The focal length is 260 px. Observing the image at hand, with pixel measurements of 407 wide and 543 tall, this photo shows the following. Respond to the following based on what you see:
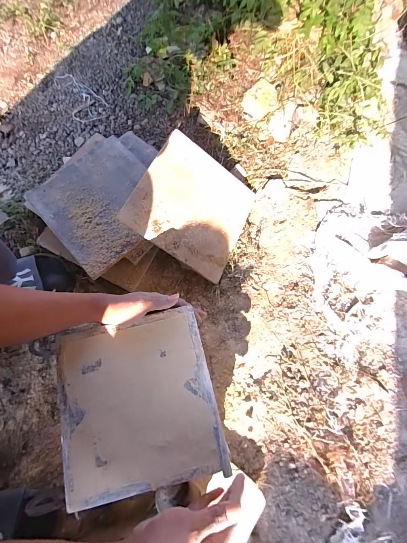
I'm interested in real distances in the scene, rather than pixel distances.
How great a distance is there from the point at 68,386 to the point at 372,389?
547mm

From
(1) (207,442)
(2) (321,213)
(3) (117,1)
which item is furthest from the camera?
(3) (117,1)

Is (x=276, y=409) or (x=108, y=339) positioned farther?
(x=276, y=409)

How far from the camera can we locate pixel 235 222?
61.7 centimetres

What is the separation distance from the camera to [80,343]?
415 millimetres

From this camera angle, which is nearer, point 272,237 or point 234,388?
point 234,388

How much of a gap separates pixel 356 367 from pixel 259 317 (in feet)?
0.67

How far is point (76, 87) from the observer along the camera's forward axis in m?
0.66

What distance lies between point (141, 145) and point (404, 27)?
880mm

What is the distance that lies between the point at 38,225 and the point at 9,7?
73.2cm

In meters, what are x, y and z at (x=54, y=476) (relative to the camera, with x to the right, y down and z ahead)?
(-0.269, 0.360, 0.484)

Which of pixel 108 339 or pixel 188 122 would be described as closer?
pixel 108 339

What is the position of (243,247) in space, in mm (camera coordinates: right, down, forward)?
(89, -60, 620)

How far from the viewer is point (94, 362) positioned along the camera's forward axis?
0.41 meters

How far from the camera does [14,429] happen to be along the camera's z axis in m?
0.50

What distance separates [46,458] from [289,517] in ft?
1.43

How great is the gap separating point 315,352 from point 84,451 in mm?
445

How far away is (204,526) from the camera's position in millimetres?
320

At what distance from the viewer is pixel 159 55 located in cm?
67.6

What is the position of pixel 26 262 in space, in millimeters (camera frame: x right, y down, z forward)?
(-388, -23, 539)

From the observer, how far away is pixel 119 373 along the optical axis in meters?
0.41

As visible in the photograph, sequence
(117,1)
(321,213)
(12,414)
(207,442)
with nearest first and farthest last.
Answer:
(207,442), (12,414), (321,213), (117,1)

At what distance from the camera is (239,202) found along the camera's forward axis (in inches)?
24.53
